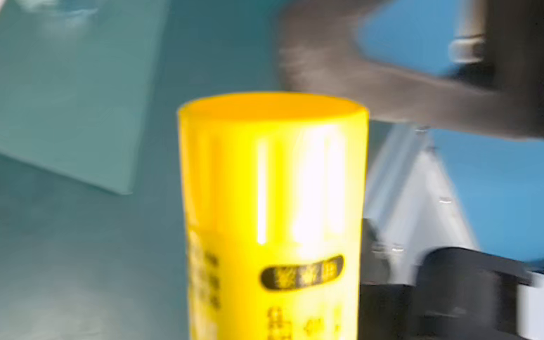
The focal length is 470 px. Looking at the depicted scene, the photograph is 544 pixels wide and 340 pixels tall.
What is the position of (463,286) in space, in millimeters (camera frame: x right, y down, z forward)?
(132, 73, 337)

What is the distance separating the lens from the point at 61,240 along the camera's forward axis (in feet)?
0.828

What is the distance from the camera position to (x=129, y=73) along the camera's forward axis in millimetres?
291

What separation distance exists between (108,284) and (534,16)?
243mm

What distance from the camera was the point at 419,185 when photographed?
57.2cm

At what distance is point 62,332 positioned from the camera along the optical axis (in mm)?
250

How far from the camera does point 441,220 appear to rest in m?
0.606

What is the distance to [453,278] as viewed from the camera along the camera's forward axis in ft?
1.123

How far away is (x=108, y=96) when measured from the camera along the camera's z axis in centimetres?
27.9

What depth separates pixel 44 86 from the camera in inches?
9.91

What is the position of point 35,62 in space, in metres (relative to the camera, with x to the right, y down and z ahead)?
(-0.127, -0.055, 0.249)

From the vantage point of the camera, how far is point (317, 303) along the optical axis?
0.063 meters

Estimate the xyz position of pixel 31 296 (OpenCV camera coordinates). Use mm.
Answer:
(-117, 56, 240)

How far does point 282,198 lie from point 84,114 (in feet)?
0.782

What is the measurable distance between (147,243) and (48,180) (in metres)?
0.069

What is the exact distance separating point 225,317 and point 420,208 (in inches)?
21.12

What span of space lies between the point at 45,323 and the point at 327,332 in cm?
22.0
